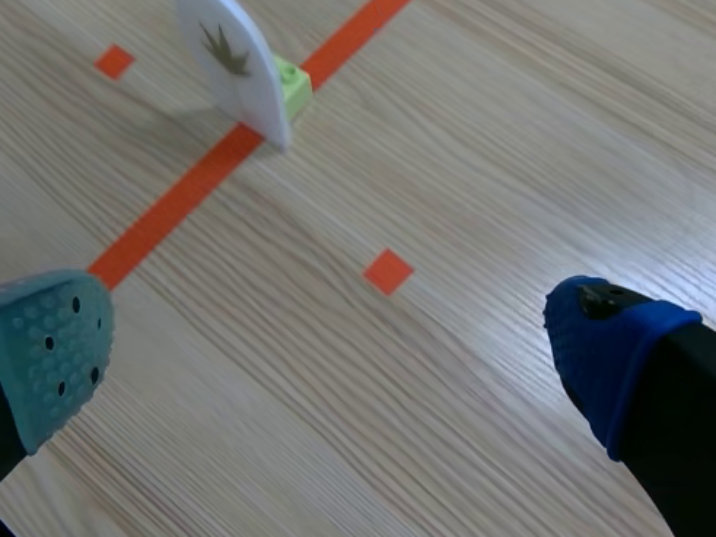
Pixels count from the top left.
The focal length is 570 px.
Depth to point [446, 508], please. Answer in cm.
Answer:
Point [446, 508] sits about 26.2 cm away.
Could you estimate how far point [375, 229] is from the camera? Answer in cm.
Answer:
Somewhere near 31.4 cm.
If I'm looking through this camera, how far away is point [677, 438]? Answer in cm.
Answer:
Estimated at 8.0 cm.
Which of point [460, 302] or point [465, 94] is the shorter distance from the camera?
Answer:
The nearer one is point [460, 302].
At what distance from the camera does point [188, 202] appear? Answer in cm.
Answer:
The camera is 32.4 cm from point [188, 202].
